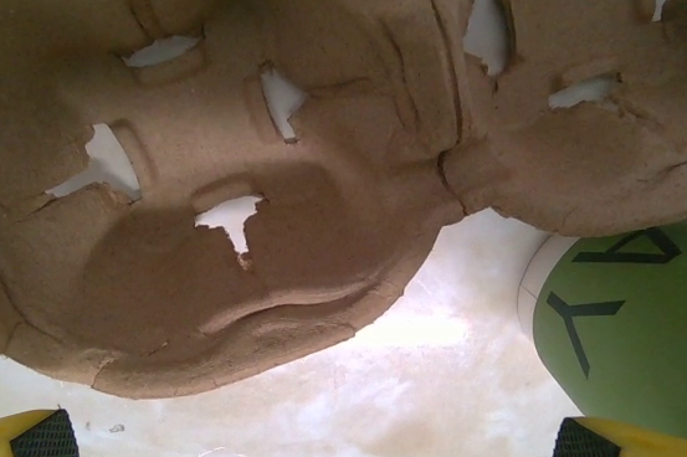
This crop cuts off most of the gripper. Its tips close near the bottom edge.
Q: Up-down offset from the TCP line to the pulp cup carrier at (232, 144), per the wrist camera?
A: 0.040 metres up.
Q: How far must the arm move sideways so the gripper is aligned with the pulp cup carrier at (232, 144)?
A: 0.023 metres to the left.
Q: what depth is the pulp cup carrier at (232, 144) at
A: 0.139 metres.
